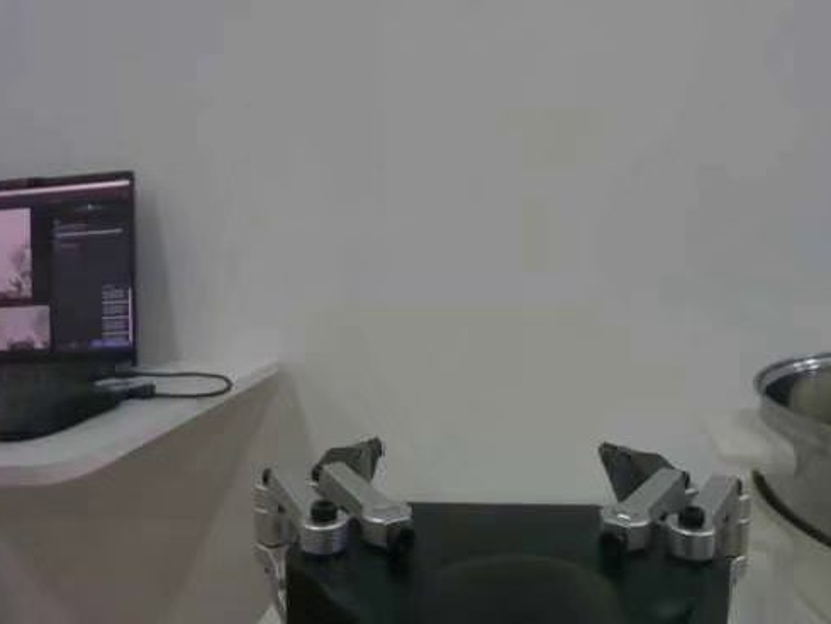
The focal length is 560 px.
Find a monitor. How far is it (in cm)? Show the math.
Pixel: (29, 239)
Edge pixels: (28, 180), (31, 359)
Size in pixels = √((31 − 28)² + (359 − 180)²) = 179 px
True size ≈ 23.8 cm
Depth = focal length × true size / size in pixels = 560 × 23.8 / 179 = 74.5 cm
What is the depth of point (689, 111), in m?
0.653
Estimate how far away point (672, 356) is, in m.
0.681
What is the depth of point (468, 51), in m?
0.680
